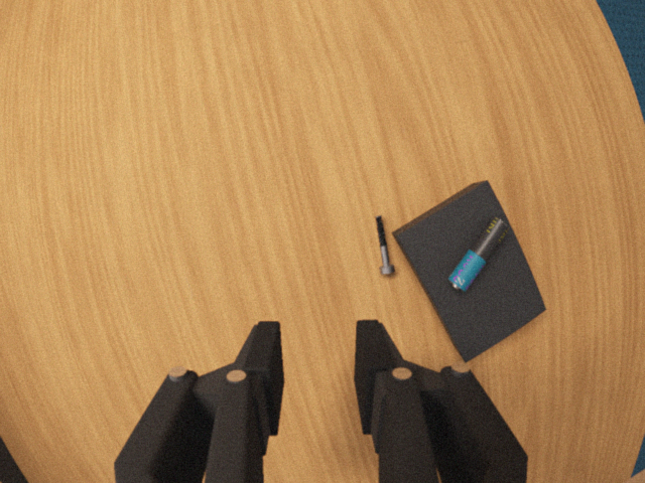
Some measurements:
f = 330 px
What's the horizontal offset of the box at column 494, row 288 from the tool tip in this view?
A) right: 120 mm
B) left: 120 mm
A) right: 120 mm
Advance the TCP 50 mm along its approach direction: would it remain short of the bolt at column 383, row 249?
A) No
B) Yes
B) Yes
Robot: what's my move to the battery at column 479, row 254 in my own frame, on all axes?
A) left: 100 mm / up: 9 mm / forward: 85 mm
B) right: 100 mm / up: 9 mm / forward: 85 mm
B) right: 100 mm / up: 9 mm / forward: 85 mm
